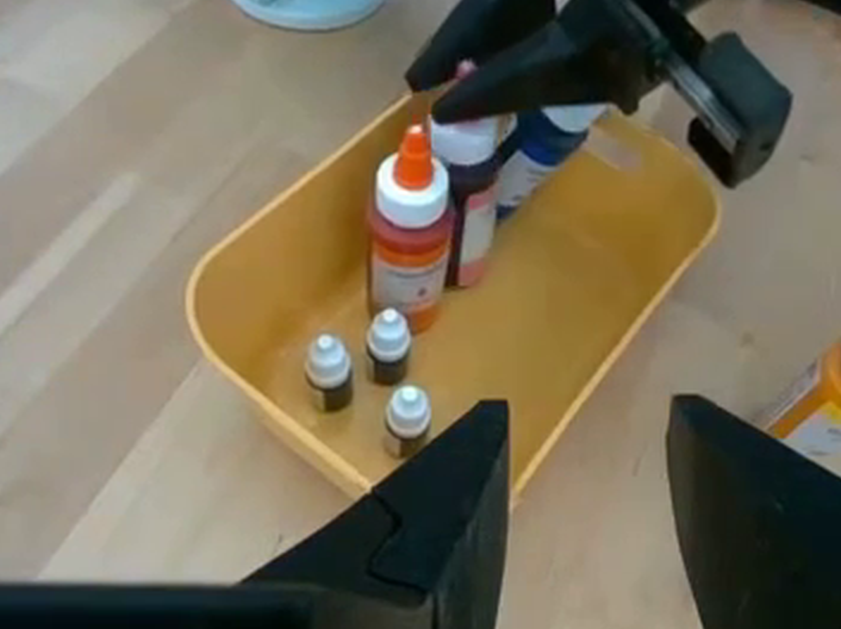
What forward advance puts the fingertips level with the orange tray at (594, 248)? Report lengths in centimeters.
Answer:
Close to 29.6 cm.
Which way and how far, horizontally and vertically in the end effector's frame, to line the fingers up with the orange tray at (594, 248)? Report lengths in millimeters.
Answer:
The gripper should go 31 mm to the right and 57 mm down.
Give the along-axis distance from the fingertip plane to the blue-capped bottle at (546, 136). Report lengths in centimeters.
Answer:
23.4 cm ahead.
